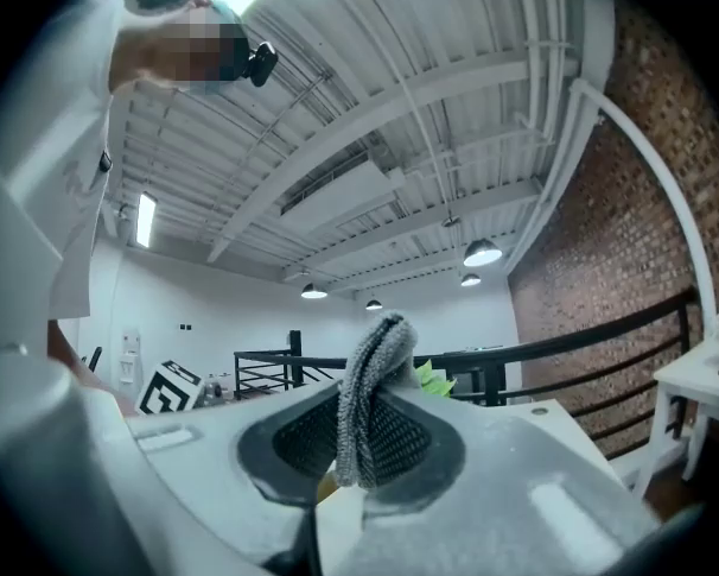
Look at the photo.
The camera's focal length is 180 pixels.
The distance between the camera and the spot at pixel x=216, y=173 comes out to 5.2 ft.
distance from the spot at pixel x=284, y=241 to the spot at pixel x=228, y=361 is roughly 8.8 ft
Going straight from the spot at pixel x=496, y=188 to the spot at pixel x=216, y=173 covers 12.6 ft.
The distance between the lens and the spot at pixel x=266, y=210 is 7.9 ft.
